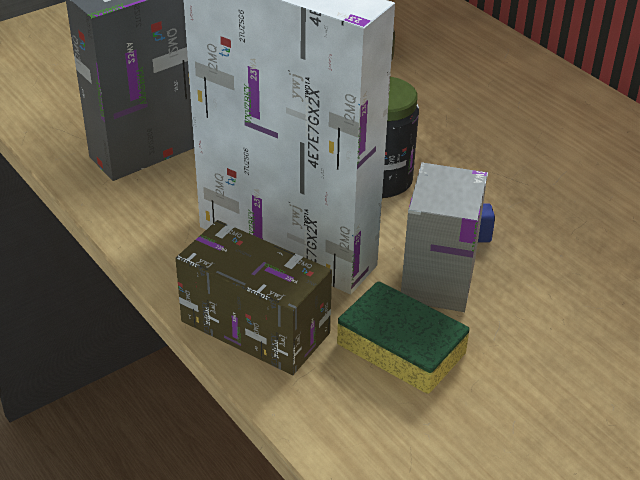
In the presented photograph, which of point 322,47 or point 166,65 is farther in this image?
point 166,65

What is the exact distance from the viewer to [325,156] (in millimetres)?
1014

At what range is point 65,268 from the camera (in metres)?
1.828

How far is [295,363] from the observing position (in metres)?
1.015

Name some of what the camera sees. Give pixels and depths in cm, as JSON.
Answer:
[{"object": "sponge", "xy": [403, 336], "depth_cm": 101.4}]

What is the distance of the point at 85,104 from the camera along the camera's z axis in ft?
3.982

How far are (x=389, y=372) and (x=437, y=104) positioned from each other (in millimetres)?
461

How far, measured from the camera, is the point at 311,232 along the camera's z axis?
3.559 ft

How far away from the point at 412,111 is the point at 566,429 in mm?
378

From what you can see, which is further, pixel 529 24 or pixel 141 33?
pixel 529 24

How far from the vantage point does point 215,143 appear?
42.92 inches

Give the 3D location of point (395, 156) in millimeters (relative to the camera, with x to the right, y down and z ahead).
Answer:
(82, -90, 1182)

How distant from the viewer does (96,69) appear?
1.146 metres

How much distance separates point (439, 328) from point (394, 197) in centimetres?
24.3

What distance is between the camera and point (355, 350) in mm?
1038

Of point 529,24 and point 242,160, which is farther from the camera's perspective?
point 529,24

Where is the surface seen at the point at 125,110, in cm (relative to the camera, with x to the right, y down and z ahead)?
(-21.2, -14.1, 119.5)

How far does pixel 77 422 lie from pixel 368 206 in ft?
3.527
